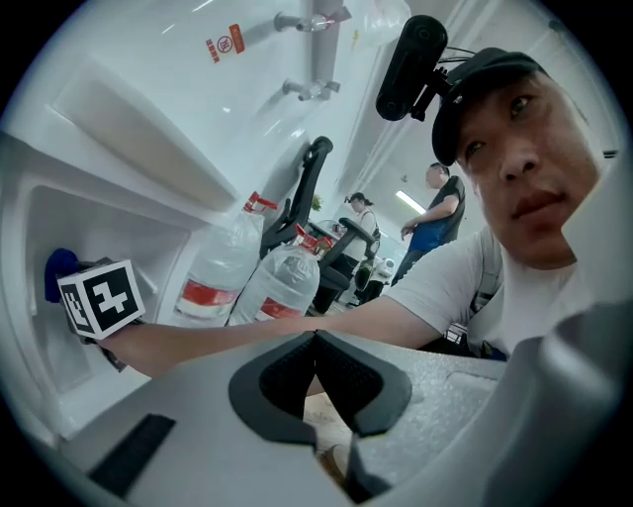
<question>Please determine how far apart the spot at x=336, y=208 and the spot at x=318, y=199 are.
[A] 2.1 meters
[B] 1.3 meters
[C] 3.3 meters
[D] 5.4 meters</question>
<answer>C</answer>
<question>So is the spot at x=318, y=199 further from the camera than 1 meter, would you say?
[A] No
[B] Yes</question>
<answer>B</answer>
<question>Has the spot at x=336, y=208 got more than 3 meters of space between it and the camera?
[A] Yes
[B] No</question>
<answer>A</answer>
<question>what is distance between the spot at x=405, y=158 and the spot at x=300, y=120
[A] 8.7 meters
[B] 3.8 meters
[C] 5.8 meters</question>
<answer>B</answer>
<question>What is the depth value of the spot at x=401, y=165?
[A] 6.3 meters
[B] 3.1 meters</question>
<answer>B</answer>
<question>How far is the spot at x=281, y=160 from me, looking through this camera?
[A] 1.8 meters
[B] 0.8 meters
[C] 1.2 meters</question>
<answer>B</answer>
